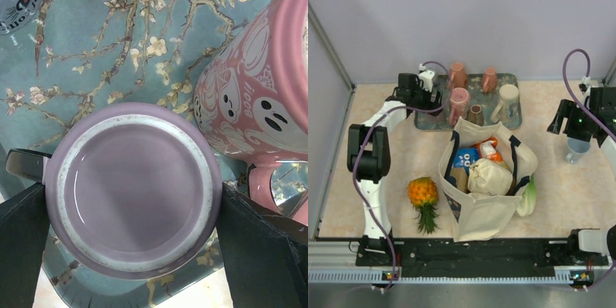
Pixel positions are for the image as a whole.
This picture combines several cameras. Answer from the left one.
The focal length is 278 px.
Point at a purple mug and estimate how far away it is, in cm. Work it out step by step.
Location: (134, 186)
Edges: (81, 262), (184, 120)
Size in the image = sqrt((184 - 81)^2 + (262 - 120)^2) = 175 px
Physical size ≈ 7.6 cm
Depth = focal length * physical size / size in the image = 278 * 7.6 / 175 = 12.1 cm
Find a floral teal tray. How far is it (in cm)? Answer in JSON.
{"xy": [67, 71], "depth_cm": 21.1}
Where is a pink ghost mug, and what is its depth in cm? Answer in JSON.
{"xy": [304, 84], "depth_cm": 9.7}
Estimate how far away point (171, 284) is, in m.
0.202
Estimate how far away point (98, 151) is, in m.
0.120
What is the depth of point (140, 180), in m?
0.121
